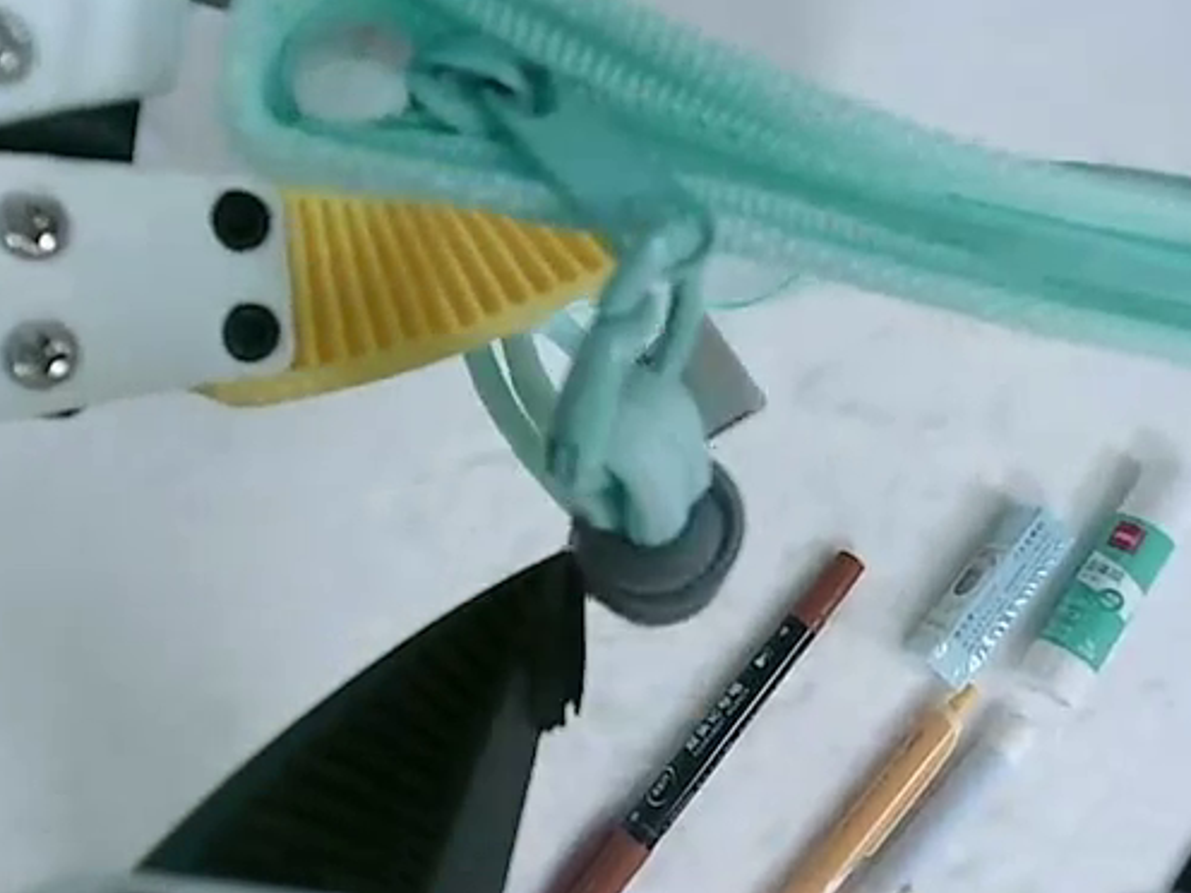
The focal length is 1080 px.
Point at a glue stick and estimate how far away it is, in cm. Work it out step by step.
Position in the image: (1093, 613)
Edges: (1044, 693), (1180, 469)
Apparent span = sqrt((1180 - 1044)^2 + (693 - 469)^2) = 262 px
Physical span ≈ 8.8 cm
Depth = focal length * physical span / apparent span = 1080 * 8.8 / 262 = 36.3 cm
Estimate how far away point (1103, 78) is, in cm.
35.7
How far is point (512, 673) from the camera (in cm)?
11.2
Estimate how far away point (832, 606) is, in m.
0.32
